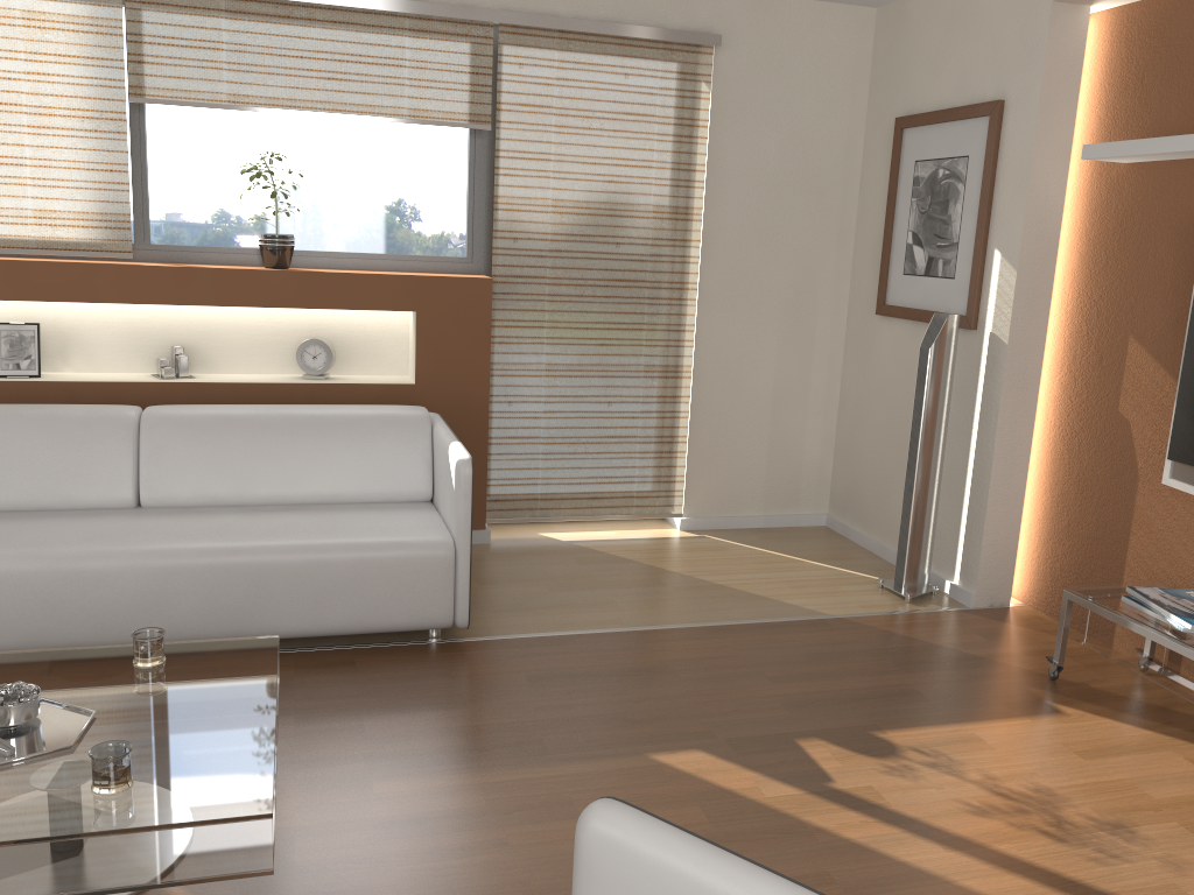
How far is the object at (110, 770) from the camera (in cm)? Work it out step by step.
Endpoints: (110, 740), (110, 794)
Actual size ≈ 10.5 cm
Size in the image = 794 - 740 = 54 px
Focal length ≈ 1030 px
Distance from the camera = focal length * actual size / size in the image = 1030 * 10.5 / 54 = 200.3 cm
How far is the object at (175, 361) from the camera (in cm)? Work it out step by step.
Endpoints: (155, 375), (192, 375)
Actual size ≈ 15.8 cm
Size in the image = 192 - 155 = 37 px
Distance from the camera = focal length * actual size / size in the image = 1030 * 15.8 / 37 = 439.8 cm
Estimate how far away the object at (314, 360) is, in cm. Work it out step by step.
Endpoints: (314, 338), (314, 377)
Actual size ≈ 17.4 cm
Size in the image = 377 - 338 = 39 px
Distance from the camera = focal length * actual size / size in the image = 1030 * 17.4 / 39 = 459.5 cm
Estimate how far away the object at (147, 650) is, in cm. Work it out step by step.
Endpoints: (148, 627), (148, 668)
Actual size ≈ 10.3 cm
Size in the image = 668 - 627 = 41 px
Distance from the camera = focal length * actual size / size in the image = 1030 * 10.3 / 41 = 258.8 cm
